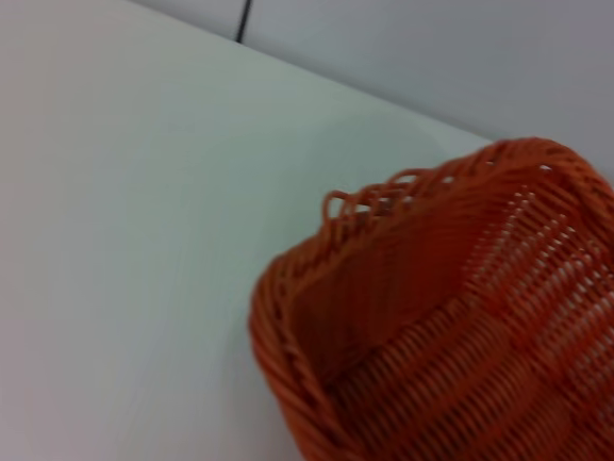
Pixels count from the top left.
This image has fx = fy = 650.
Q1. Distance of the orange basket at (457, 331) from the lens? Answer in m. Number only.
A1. 0.329

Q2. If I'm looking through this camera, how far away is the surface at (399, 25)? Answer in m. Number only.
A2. 0.395

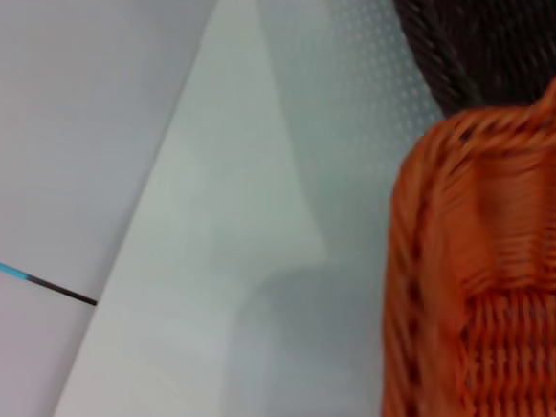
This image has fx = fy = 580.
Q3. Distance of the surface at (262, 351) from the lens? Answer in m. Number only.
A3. 0.328

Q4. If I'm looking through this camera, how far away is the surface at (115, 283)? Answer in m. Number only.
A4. 0.382

